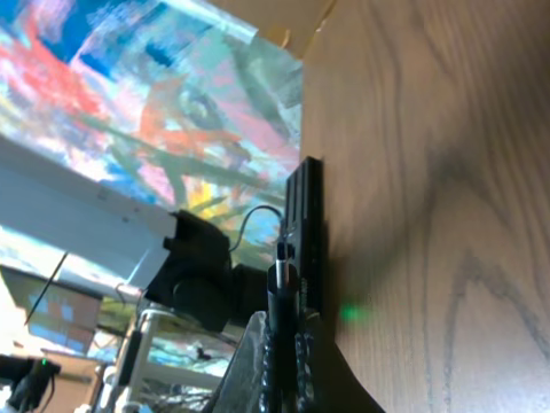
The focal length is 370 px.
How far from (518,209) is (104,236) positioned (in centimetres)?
28.6

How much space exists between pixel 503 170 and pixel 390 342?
5.73 inches

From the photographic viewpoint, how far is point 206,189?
120.7 cm

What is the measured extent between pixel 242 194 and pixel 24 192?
3.102ft

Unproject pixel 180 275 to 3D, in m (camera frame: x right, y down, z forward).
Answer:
(-0.081, 0.060, 0.320)

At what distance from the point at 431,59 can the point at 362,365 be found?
0.923 feet

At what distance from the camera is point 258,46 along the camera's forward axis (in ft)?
2.576

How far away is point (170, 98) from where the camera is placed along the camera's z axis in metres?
0.918

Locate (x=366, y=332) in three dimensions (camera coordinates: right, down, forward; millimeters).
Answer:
(75, 104, 308)

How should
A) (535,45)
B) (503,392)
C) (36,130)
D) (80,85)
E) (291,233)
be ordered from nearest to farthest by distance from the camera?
(503,392) → (535,45) → (291,233) → (80,85) → (36,130)

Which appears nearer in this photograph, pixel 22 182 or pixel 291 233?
pixel 22 182

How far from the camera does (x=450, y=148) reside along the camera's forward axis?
28.8 centimetres

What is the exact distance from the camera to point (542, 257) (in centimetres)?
19.8

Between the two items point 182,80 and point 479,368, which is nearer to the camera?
point 479,368

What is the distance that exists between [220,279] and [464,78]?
270 millimetres

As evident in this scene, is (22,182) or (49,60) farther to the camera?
(49,60)

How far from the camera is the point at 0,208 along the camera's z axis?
0.850 ft

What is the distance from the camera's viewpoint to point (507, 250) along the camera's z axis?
21.8 cm

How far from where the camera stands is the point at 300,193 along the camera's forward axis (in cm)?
47.9

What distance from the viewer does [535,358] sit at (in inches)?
7.26

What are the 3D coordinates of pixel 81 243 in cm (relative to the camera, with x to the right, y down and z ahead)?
(-14.9, 2.9, 28.5)

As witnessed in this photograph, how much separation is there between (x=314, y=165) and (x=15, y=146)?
0.335 m

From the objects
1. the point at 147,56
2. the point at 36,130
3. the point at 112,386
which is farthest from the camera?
the point at 112,386
